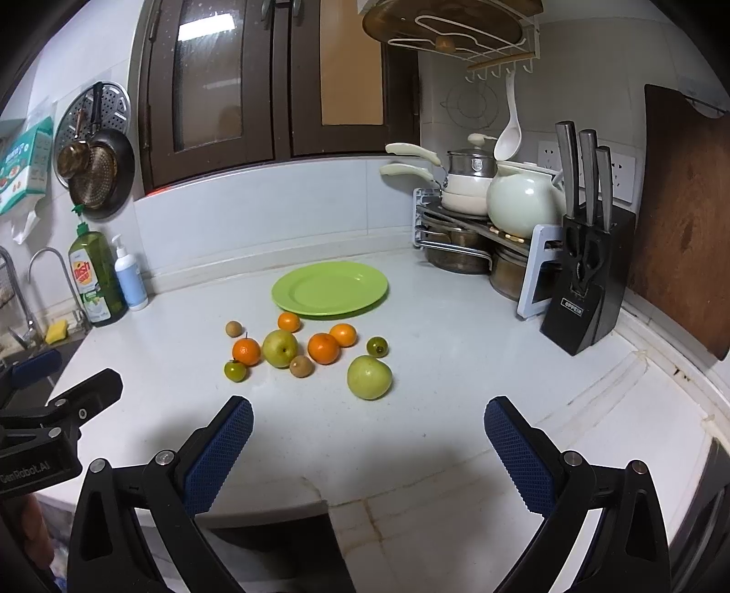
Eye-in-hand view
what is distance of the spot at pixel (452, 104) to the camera 54.6 cm
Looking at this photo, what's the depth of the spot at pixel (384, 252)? 72.6 cm
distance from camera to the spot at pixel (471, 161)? 50.5 cm
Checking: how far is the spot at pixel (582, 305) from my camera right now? 32.6 cm
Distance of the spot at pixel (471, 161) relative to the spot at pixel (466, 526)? 61.4 cm
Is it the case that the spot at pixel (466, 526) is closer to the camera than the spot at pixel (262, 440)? Yes
